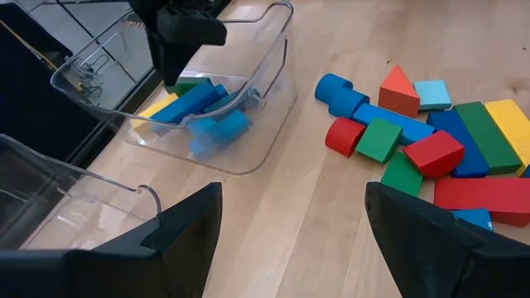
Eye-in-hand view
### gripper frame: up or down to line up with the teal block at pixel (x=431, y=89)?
In the gripper frame, the vertical direction toward the teal block at pixel (x=431, y=89) is up.

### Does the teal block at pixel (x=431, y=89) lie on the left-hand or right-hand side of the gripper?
For the teal block at pixel (x=431, y=89), it's right.

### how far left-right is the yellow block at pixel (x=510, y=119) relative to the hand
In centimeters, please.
About 20.7 centimeters right, I think.

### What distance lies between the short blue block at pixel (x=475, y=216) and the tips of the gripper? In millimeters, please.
The short blue block at pixel (x=475, y=216) is 165 millimeters away.

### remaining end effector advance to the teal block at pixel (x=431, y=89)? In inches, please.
7.2 inches in the pointing direction.

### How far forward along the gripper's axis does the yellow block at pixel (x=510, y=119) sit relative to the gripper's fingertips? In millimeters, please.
The yellow block at pixel (x=510, y=119) is 138 millimeters ahead.

